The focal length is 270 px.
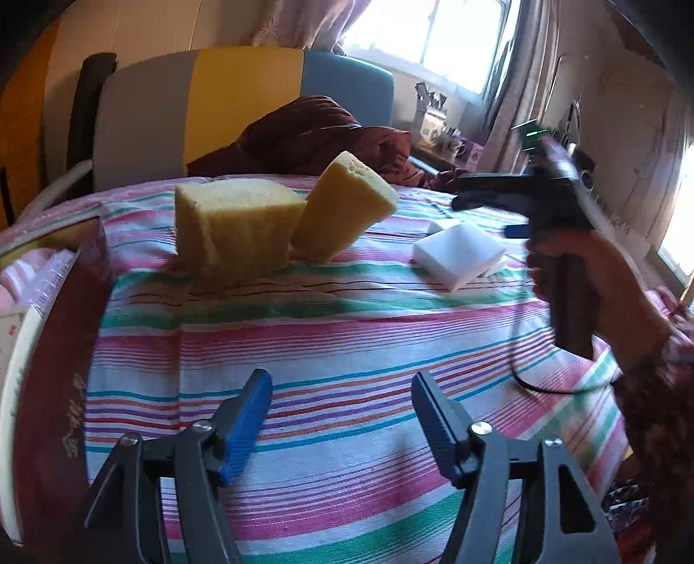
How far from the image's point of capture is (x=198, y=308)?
0.14 m

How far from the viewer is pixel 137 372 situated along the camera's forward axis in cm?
10.4

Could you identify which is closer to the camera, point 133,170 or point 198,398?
point 198,398

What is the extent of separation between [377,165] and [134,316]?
386mm

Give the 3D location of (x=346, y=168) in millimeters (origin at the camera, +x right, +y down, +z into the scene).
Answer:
(3, -89, 160)

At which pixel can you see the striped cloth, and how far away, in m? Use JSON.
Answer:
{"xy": [347, 330], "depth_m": 0.157}

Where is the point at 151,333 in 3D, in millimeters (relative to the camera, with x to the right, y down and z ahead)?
(-109, 18, 123)

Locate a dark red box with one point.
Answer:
(57,347)

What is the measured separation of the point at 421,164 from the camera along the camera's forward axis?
29.84 inches

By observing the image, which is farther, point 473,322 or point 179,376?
point 473,322

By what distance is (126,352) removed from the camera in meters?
0.11

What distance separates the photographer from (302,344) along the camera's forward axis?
0.14 m

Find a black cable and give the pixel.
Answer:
(544,390)

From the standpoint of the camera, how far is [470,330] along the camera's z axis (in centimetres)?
18.3

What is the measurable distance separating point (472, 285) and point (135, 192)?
42.8 cm

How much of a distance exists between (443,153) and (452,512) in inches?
55.42

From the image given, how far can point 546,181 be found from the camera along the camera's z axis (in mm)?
134

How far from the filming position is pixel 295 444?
9.9cm

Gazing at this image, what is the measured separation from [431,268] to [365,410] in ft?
0.51

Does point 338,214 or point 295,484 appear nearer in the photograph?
point 295,484

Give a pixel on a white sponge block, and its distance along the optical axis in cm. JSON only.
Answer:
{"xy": [460, 254], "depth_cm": 22.7}
